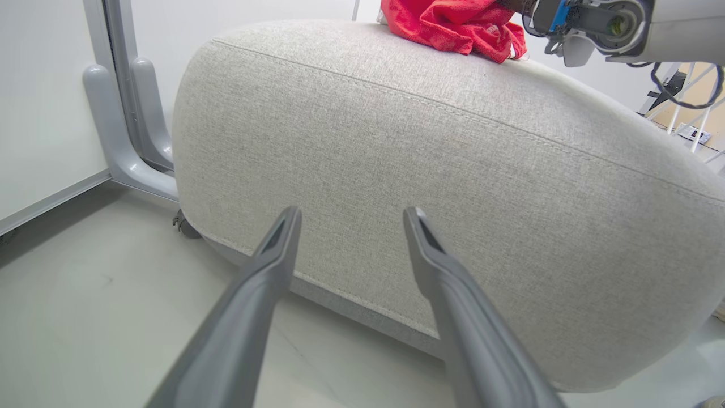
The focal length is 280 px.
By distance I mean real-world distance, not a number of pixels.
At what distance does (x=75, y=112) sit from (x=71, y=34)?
0.10m

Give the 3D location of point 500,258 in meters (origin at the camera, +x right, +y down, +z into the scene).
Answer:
(0.111, 0.050, 0.221)

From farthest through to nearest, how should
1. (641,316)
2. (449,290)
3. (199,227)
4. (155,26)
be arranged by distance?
(155,26)
(199,227)
(641,316)
(449,290)

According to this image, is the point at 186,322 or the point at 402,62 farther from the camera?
the point at 186,322

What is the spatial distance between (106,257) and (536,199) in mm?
565

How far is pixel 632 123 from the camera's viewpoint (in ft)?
0.75

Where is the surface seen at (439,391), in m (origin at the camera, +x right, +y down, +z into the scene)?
(0.102, 0.255, 0.357)

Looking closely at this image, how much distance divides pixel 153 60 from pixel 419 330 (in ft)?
1.95

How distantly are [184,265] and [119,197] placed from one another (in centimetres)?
23.0

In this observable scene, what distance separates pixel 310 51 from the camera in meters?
0.24

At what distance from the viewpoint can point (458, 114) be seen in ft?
0.69

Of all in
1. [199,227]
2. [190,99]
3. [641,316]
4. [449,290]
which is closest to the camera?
[449,290]

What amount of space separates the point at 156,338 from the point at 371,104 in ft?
1.25

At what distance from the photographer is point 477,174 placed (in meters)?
0.21

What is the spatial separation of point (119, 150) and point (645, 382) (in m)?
0.94

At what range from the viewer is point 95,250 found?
1.357 ft

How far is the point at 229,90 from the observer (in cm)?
24.7

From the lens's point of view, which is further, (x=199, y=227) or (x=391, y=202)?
(x=199, y=227)

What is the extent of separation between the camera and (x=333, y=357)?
0.37 meters

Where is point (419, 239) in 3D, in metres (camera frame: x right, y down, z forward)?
(0.017, 0.013, 0.083)

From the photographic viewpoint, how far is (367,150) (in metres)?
0.22

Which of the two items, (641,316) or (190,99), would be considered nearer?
(641,316)

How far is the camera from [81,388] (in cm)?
27.5
